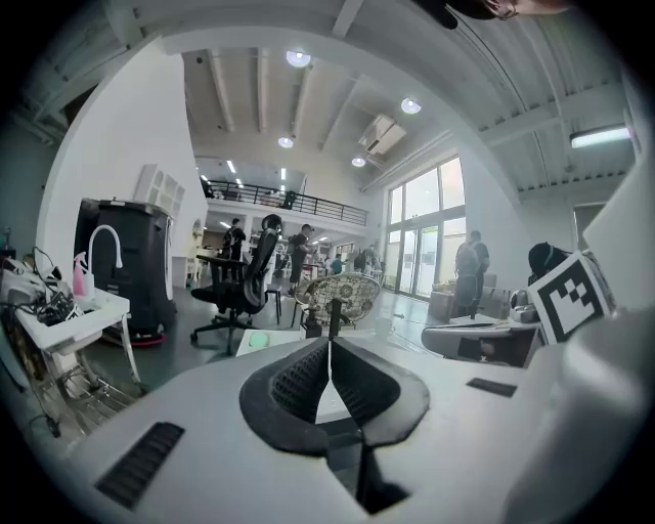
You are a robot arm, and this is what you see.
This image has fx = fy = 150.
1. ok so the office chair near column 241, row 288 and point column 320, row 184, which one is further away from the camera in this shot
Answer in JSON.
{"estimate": "point column 320, row 184"}
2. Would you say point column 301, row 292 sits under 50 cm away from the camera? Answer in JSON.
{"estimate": false}
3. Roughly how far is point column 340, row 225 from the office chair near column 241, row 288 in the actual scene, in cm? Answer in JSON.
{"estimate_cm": 562.8}
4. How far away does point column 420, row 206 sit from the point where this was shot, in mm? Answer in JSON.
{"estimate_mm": 4513}
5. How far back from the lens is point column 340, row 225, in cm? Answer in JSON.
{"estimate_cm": 631.3}
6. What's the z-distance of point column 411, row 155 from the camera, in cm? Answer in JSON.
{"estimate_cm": 396.2}
